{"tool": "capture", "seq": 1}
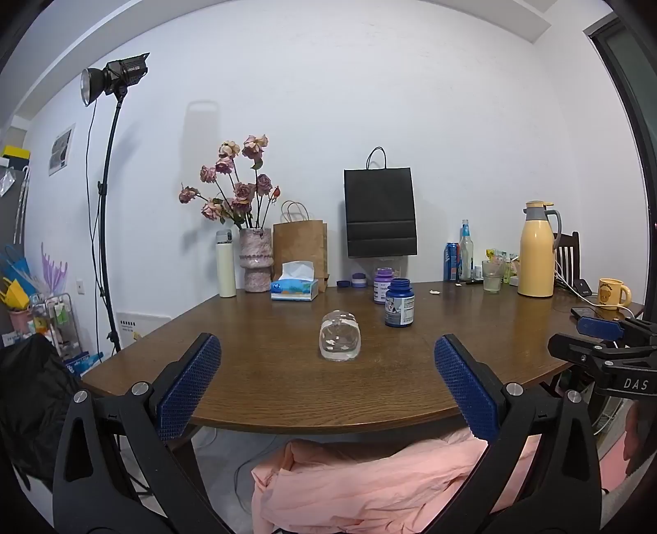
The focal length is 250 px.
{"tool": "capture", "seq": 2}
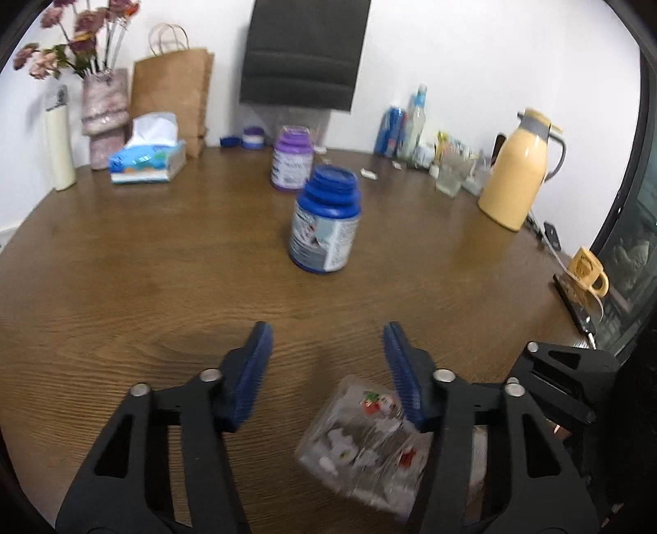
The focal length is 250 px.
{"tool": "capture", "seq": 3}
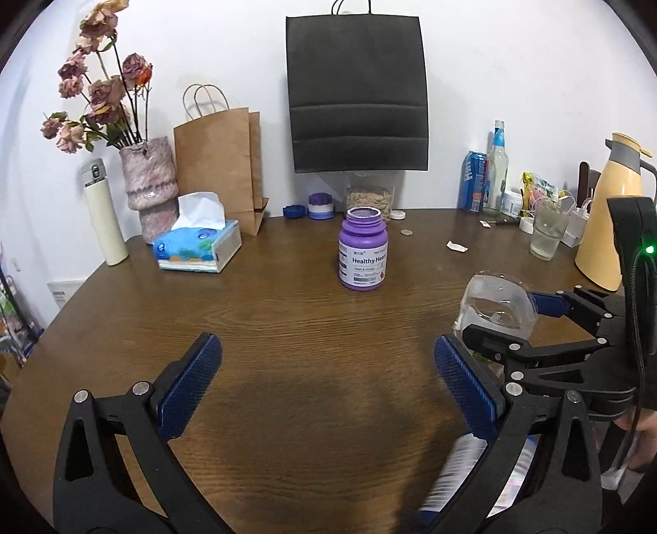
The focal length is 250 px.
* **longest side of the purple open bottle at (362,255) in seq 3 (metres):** 0.110
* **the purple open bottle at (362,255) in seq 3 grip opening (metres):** 0.062
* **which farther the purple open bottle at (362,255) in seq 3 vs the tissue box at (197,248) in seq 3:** tissue box
